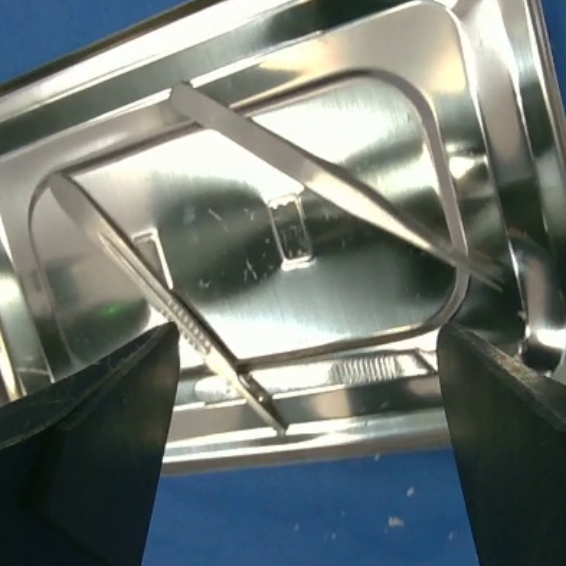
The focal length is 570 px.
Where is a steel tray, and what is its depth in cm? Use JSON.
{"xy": [389, 51], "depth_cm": 18.0}
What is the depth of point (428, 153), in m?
0.182
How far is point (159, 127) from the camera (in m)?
0.208
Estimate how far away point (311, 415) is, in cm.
21.4
